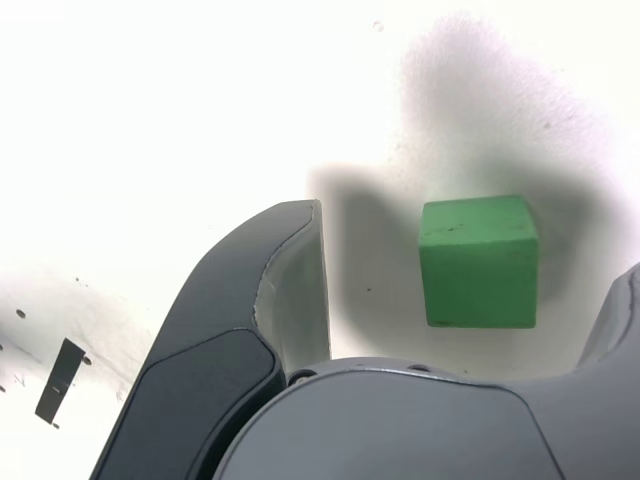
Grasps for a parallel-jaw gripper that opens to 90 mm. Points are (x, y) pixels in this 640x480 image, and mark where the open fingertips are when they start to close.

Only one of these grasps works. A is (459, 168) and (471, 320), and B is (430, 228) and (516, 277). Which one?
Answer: A

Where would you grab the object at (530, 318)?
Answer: [[399, 253], [555, 247]]

